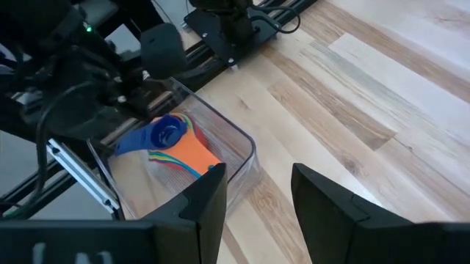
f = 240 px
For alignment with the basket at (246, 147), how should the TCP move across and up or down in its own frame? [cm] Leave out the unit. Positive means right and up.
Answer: (0.2, -10.0)
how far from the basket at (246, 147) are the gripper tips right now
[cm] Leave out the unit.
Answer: 27.4
